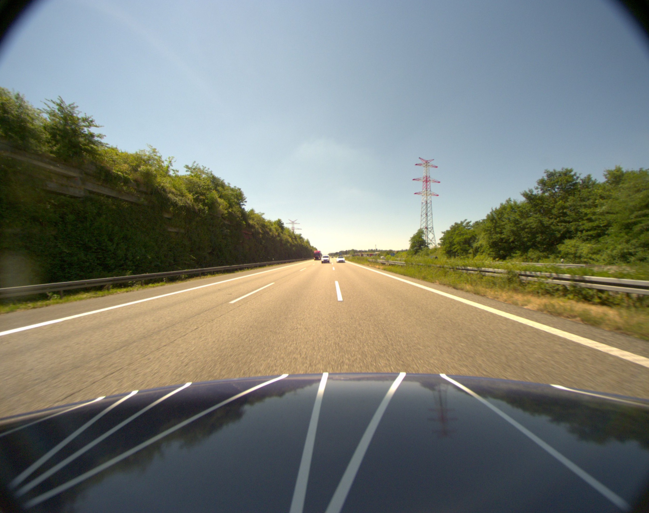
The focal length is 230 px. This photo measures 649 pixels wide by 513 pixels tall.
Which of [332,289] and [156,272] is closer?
[332,289]

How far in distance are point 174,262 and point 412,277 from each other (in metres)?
19.5

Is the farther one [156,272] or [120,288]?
[156,272]

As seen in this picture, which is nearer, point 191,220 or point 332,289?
point 332,289

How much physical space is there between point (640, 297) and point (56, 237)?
22.2m

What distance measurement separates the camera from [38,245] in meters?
11.1

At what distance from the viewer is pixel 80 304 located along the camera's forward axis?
915cm

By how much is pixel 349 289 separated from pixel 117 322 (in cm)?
821

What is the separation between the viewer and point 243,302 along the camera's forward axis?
28.0 ft

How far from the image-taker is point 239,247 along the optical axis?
34285 mm

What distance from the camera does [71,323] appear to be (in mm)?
6572

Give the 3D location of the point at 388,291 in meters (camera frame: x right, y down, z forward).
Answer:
(2.78, 1.41, 10.05)

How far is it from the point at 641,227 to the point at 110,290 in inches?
1615

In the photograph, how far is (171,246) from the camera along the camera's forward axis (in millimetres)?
19781

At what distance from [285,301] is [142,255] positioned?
1377cm

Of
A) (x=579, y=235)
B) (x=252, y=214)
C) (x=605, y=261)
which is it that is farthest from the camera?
(x=252, y=214)

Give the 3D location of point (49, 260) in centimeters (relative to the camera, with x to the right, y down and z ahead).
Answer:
(-1367, 5, 1128)

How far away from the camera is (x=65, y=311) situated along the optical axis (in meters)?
7.96

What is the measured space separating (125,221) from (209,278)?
6.81m

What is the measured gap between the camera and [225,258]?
2861 centimetres

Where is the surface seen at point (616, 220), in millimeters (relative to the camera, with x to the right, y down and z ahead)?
(29182, -3867, 22873)

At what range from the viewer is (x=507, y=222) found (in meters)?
37.4

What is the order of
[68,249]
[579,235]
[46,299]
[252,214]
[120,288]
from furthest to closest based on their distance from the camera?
1. [252,214]
2. [579,235]
3. [120,288]
4. [68,249]
5. [46,299]
